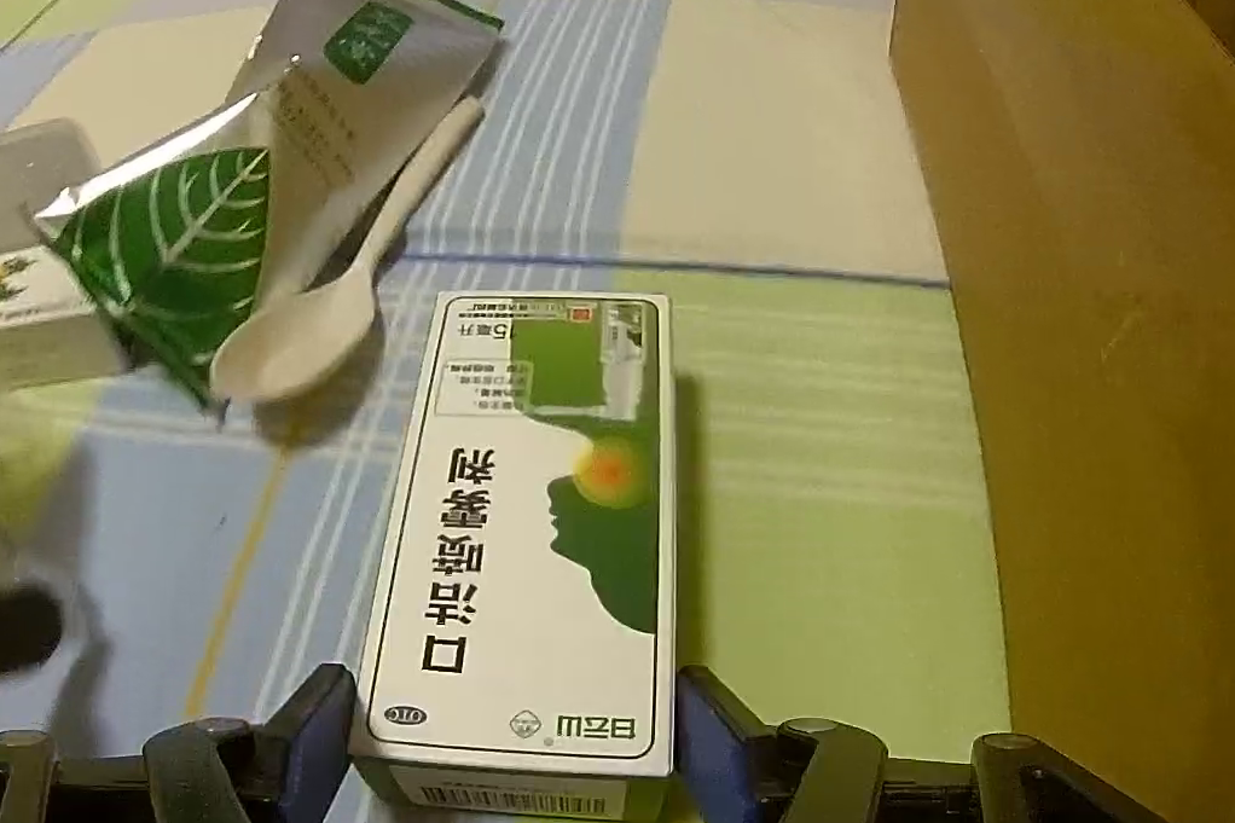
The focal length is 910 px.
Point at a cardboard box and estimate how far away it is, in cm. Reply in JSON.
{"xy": [517, 671], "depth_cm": 14.2}
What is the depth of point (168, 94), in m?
0.349
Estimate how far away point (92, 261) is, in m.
0.234
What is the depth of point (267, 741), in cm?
10.8
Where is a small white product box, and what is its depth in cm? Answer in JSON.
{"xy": [15, 300], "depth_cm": 24.6}
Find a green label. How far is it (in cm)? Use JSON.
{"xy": [357, 50], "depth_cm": 26.7}
